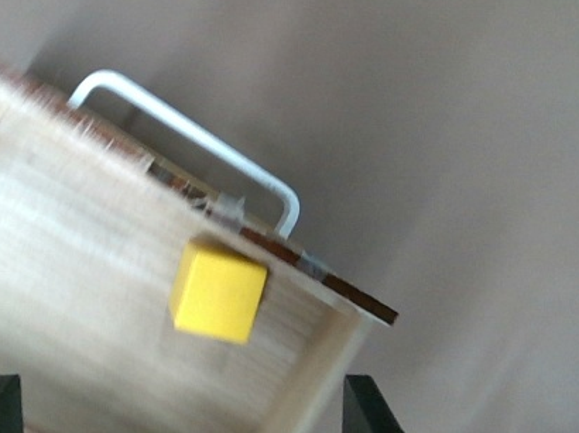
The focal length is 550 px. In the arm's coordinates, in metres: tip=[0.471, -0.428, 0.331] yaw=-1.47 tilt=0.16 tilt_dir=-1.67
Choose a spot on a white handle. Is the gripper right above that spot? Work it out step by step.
White handle: pixel (110, 81)
Spot straight below the gripper: (153, 233)
Error right in the image ≈ -0.025 m
Error up in the image ≈ 0.107 m
Image right, in the arm's axes = (cos(yaw), sin(yaw)) = (cos(-1.47), sin(-1.47)) = (0.101, -0.995)
Image up, in the arm's axes = (-sin(yaw), cos(yaw)) = (0.995, 0.101)
Move = error right × image right + error up × image up = -0.025 × (0.101, -0.995) + 0.107 × (0.995, 0.101) = (0.104, 0.036) m
Target = tip + move = (0.471, -0.428) + (0.104, 0.036) = (0.575, -0.392) m
Distance to move = √(0.104² + 0.036²) = 0.110 m
Lined up (within 0.02 m)? 0.110 ≥ 0.02, so no
